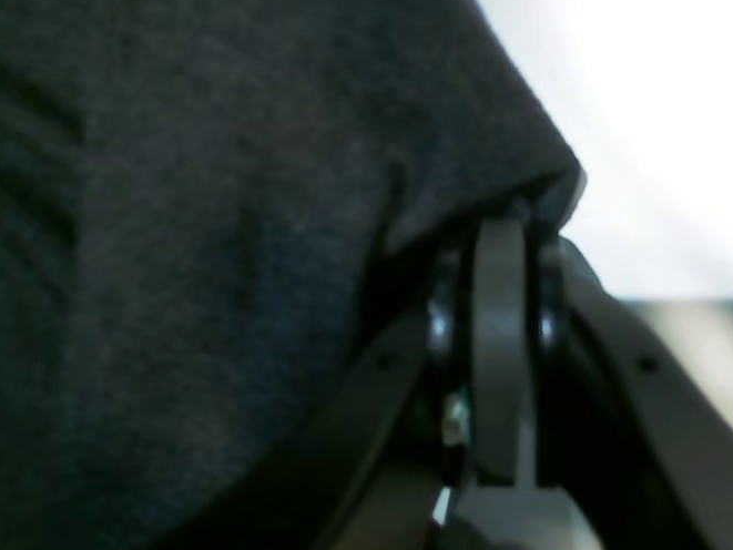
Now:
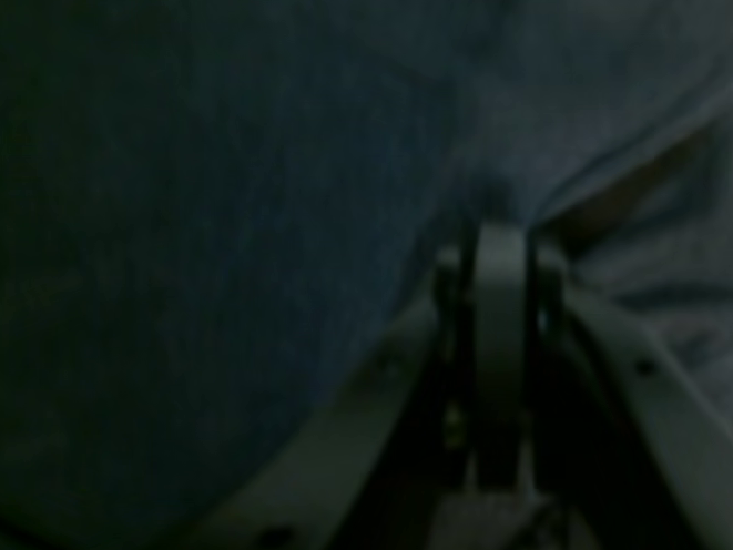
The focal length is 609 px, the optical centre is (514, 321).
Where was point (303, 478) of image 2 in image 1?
on the gripper
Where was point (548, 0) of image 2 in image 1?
out of view
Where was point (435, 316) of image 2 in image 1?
on the gripper
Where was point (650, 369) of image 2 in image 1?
on the gripper
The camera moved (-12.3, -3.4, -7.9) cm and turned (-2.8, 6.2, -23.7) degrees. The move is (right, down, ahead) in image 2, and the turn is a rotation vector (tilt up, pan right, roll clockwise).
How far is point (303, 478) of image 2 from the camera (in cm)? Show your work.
Same point in image 1: it moves with the camera, so can't triangulate
Estimated depth ≈ 6.5 cm
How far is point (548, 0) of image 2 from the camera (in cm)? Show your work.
Same point in image 1: out of view, so can't triangulate
Estimated depth ≈ 16.5 cm
